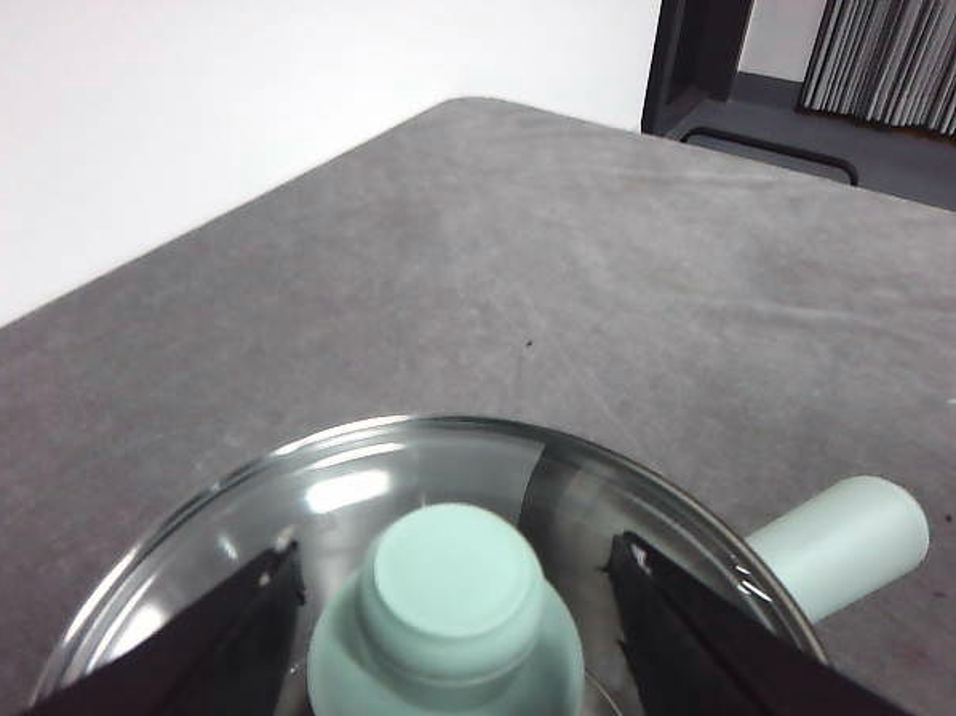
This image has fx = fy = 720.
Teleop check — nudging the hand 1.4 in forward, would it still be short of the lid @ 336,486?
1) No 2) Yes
2) Yes
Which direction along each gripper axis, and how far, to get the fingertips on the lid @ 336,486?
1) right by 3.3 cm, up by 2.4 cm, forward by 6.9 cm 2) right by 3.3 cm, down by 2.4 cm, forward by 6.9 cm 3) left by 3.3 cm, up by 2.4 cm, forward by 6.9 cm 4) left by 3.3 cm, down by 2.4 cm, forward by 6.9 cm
4) left by 3.3 cm, down by 2.4 cm, forward by 6.9 cm
